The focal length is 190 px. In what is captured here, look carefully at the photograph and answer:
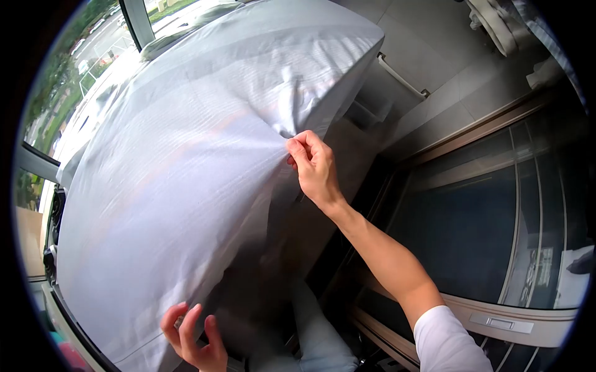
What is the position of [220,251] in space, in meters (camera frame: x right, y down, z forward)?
(-0.140, 0.089, 0.272)

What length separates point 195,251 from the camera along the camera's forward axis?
0.251 metres

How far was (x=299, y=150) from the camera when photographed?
281 mm

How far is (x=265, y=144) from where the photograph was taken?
292 mm

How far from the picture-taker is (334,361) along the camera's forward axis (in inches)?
16.64

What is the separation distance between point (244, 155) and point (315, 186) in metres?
0.122

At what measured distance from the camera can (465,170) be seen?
0.862 m

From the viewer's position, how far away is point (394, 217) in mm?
1016

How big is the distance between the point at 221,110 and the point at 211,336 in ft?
1.199

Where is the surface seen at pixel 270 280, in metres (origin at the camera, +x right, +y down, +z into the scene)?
(-0.240, 0.537, 1.120)

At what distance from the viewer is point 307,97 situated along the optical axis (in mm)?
354

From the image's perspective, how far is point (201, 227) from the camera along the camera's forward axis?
0.256m

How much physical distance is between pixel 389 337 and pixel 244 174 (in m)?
0.754

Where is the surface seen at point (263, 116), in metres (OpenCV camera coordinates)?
(-0.087, -0.153, 0.340)

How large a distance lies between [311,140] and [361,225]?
0.148 m

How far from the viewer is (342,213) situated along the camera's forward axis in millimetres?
273
